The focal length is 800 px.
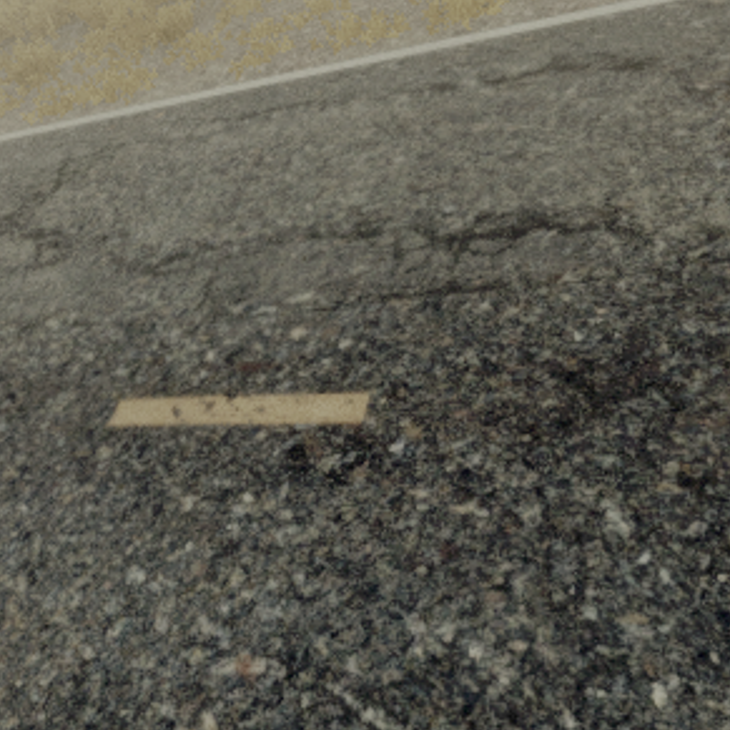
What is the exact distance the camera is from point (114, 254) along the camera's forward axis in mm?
5552

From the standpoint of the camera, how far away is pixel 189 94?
7.16 m

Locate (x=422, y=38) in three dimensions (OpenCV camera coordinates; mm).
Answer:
(492, -2825, 6585)

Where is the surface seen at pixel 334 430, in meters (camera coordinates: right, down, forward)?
(-0.15, 0.28, 3.90)

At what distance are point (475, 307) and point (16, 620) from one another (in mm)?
2629

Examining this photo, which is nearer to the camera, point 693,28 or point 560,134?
point 560,134

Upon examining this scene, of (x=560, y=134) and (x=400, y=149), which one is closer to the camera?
(x=560, y=134)

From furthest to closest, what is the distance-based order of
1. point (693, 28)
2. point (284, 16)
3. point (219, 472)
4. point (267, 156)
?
point (284, 16)
point (267, 156)
point (693, 28)
point (219, 472)

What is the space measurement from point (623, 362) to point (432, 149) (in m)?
2.20

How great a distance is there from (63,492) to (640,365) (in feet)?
9.52

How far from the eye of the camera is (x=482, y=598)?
3198 millimetres

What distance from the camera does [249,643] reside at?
133 inches

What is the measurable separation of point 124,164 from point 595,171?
395cm

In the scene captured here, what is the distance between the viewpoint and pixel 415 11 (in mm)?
7062

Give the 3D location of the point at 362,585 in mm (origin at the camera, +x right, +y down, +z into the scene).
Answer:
(-22, 846, 3383)

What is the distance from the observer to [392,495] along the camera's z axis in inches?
141

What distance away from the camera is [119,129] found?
23.2 feet

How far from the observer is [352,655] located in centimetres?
323

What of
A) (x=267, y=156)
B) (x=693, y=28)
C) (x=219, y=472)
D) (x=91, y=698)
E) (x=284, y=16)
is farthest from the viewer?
(x=284, y=16)

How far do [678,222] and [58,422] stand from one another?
351cm

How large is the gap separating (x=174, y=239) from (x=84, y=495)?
199 cm

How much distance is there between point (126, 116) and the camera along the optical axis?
723cm

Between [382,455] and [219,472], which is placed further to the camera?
[219,472]
